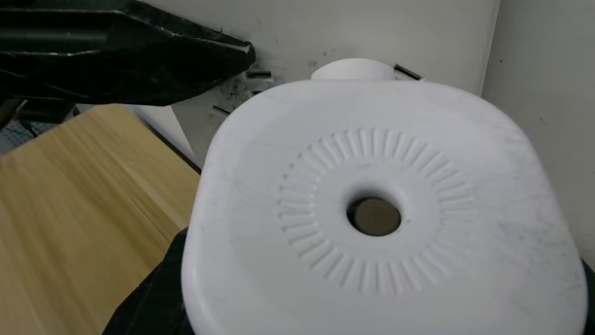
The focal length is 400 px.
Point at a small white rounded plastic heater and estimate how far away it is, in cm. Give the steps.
Pixel: (384, 272)
Edge pixels: (186, 246), (574, 246)
Size in pixels = 574 − 186 = 388 px
Real size ≈ 5.9 cm
Distance = focal length × real size ÷ size in pixels = 400 × 5.9 ÷ 388 = 6.1 cm
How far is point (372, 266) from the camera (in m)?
0.059
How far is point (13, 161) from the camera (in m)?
0.470
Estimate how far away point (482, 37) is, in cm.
9.3
